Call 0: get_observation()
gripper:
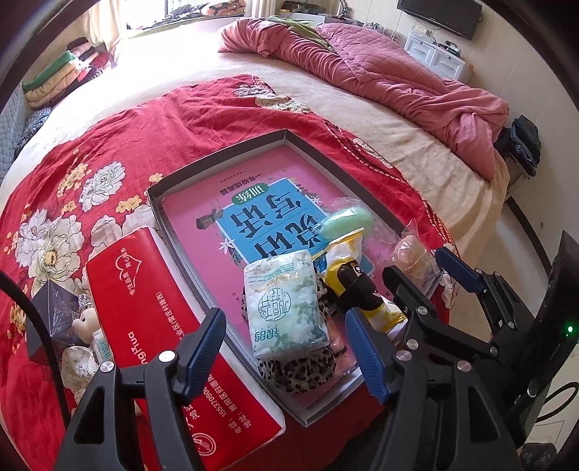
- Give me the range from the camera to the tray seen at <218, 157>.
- 26.9 cm
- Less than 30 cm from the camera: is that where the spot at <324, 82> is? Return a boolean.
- False
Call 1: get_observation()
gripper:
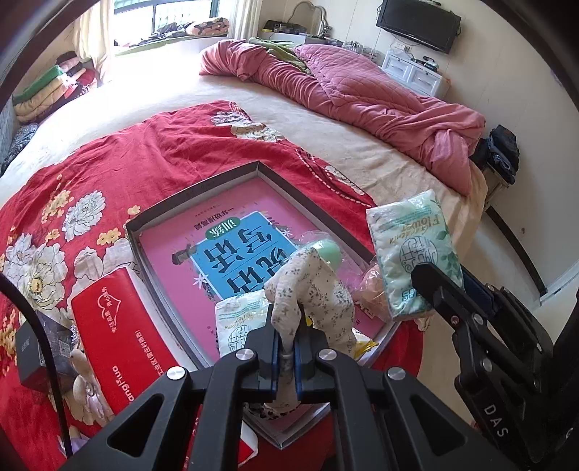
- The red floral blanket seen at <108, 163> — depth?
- 33.1 cm
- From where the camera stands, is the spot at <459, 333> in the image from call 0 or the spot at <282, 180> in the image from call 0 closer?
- The spot at <459, 333> in the image from call 0
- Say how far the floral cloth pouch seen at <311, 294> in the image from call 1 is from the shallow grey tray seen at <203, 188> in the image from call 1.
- 24.6 cm
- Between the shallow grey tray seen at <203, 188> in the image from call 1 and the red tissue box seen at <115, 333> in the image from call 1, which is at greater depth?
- The shallow grey tray
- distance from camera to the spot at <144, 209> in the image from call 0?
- 24.8 cm
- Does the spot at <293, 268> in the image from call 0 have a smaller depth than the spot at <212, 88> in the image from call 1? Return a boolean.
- True
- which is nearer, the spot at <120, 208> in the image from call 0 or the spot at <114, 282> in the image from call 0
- The spot at <114, 282> in the image from call 0
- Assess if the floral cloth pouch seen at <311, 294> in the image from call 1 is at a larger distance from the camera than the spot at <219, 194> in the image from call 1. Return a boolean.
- False
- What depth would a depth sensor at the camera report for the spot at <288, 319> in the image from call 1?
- 9.4 cm
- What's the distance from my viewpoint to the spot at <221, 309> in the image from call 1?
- 17.8 cm
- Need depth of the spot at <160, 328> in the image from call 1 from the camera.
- 13.9 cm
